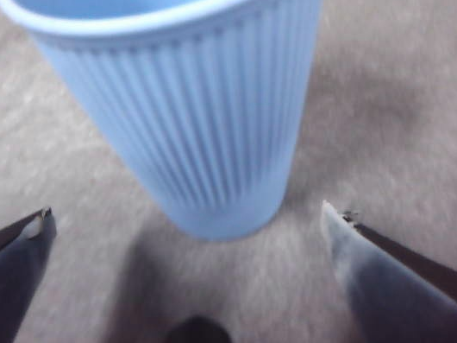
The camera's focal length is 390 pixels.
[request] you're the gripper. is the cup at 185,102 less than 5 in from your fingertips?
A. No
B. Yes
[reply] B
